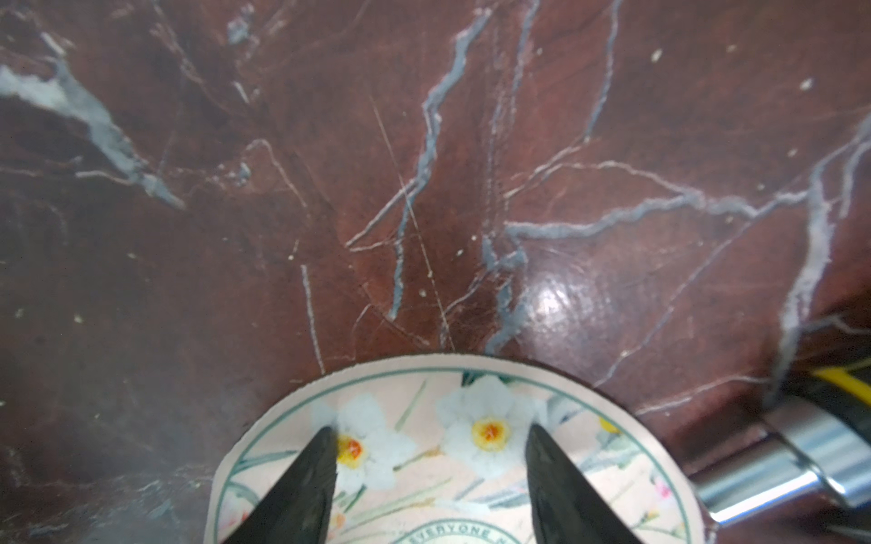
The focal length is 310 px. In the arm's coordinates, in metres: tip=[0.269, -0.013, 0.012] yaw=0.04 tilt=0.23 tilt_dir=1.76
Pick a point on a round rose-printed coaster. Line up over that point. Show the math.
Round rose-printed coaster: at (431, 418)
Where the gripper would land: (429, 438)
Offset right in the picture ≈ 0.000 m
Offset up in the picture ≈ 0.007 m
Picture right, in the arm's axes = (cos(yaw), sin(yaw)) = (cos(0.04), sin(0.04)) = (0.999, 0.040)
Picture up, in the arm's axes = (-sin(yaw), cos(yaw)) = (-0.040, 0.999)
Move = offset right × picture right + offset up × picture up = 0.000 × (0.999, 0.040) + 0.007 × (-0.040, 0.999) = (0.000, 0.007) m
New position = tip + move = (0.269, -0.013) + (0.000, 0.007) = (0.269, -0.006) m
Length of the move = √(0.000² + 0.007²) = 0.007 m
Lined up already (within 0.02 m)? 0.007 < 0.02, so yes
